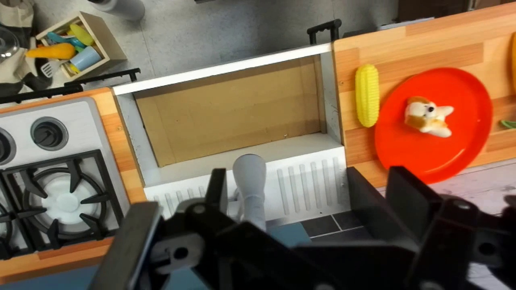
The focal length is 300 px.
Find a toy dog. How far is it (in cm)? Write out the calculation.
Location: (425, 115)
Edges: (425, 132), (433, 102)
Span in the image = √((433 - 425)² + (132 - 102)²) = 31 px
Actual span ≈ 4.3 cm
Distance = focal length · actual span / span in the image = 300 · 4.3 / 31 = 41.6 cm
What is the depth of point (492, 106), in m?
0.444
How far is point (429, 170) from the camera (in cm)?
47.2
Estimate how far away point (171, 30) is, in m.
0.945
